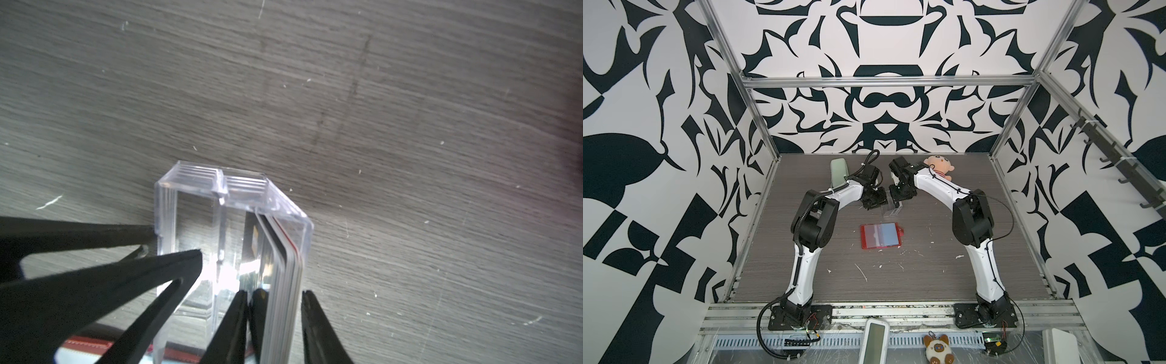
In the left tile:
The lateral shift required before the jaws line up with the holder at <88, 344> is 0.144 metres left.
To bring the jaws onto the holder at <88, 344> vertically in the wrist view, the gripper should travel 0.084 metres down.
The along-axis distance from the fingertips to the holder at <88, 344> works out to 0.027 metres.
